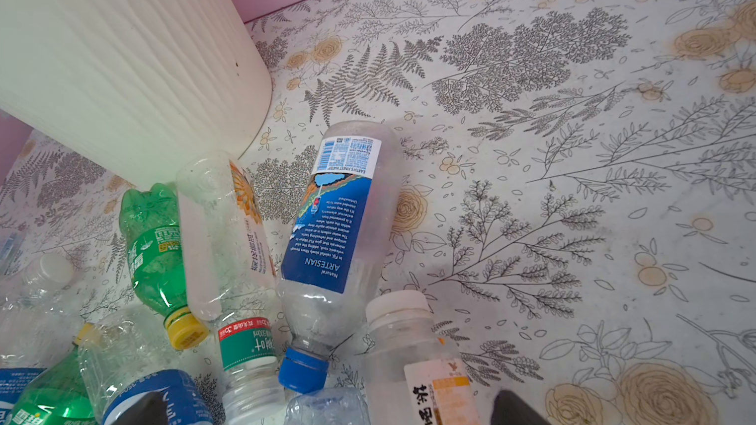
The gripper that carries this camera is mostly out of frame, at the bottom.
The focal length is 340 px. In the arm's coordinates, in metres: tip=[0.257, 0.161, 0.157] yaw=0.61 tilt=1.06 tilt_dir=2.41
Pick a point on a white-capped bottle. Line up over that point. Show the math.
White-capped bottle: pixel (426, 396)
Where the gripper would land: (396, 423)
Offset right in the picture ≈ 0.017 m
Offset up in the picture ≈ 0.010 m
Picture right, in the arm's axes = (cos(yaw), sin(yaw)) = (cos(0.61), sin(0.61)) = (0.820, 0.573)
Picture up, in the arm's axes = (-sin(yaw), cos(yaw)) = (-0.573, 0.820)
Move = offset right * picture right + offset up * picture up = 0.017 * (0.820, 0.573) + 0.010 * (-0.573, 0.820) = (0.008, 0.018) m
Goal = tip + move = (0.257, 0.161) + (0.008, 0.018) = (0.265, 0.179) m
Distance to move = sqrt(0.008^2 + 0.018^2) = 0.01970 m
Lined up already (within 0.02 m)? 0.01970 < 0.02, so yes
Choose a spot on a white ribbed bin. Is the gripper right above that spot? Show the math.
White ribbed bin: pixel (90, 60)
Where the gripper would land: (396, 423)
Offset right in the picture ≈ -0.180 m
Offset up in the picture ≈ 0.222 m
Picture right, in the arm's axes = (cos(yaw), sin(yaw)) = (cos(0.61), sin(0.61)) = (0.820, 0.573)
Picture up, in the arm's axes = (-sin(yaw), cos(yaw)) = (-0.573, 0.820)
Move = offset right * picture right + offset up * picture up = -0.180 * (0.820, 0.573) + 0.222 * (-0.573, 0.820) = (-0.275, 0.079) m
Goal = tip + move = (0.257, 0.161) + (-0.275, 0.079) = (-0.018, 0.240) m
Distance to move = sqrt((-0.275)^2 + 0.079^2) = 0.286 m
Lined up (within 0.02 m)? 0.286 >= 0.02, so no
